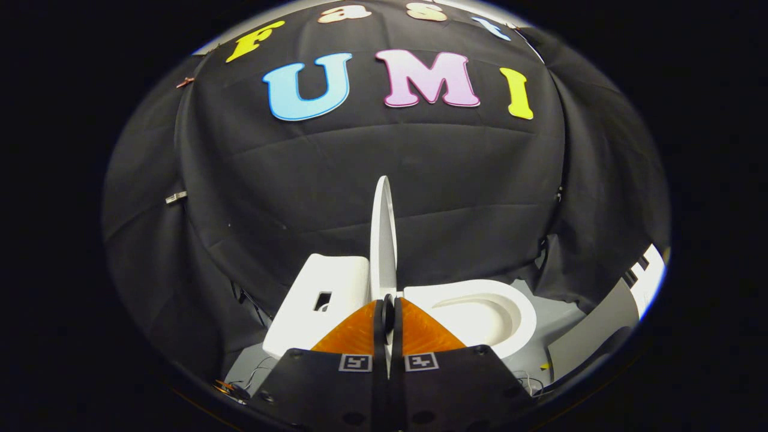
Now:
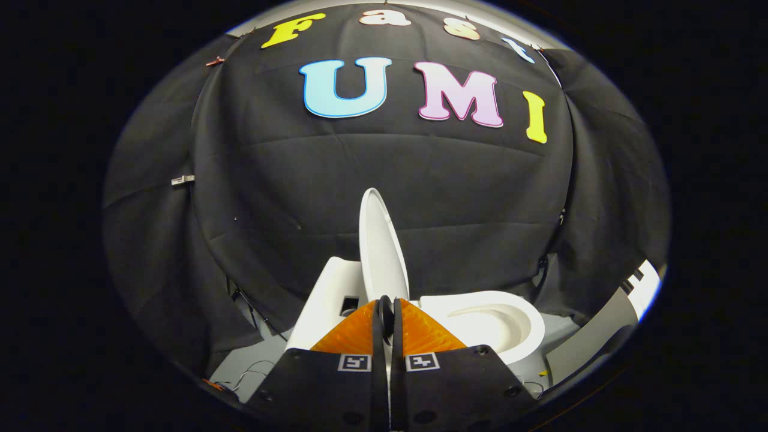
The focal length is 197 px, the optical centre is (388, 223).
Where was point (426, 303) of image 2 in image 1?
[411, 293]
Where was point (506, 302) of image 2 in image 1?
[497, 292]
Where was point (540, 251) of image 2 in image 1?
[539, 231]
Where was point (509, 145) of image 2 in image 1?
[489, 124]
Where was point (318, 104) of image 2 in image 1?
[284, 109]
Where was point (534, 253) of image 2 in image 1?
[532, 234]
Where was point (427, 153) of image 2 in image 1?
[399, 142]
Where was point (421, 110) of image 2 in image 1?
[387, 99]
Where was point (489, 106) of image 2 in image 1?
[462, 86]
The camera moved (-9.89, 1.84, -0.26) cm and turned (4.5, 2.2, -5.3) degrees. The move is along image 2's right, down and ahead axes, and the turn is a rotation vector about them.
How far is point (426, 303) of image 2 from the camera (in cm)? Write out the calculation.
In image 1: (411, 293)
Lens distortion: too large to triangulate
Depth ≈ 57.5 cm
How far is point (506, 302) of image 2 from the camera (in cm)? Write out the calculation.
In image 1: (497, 292)
Lens distortion: too large to triangulate
Depth ≈ 54.9 cm
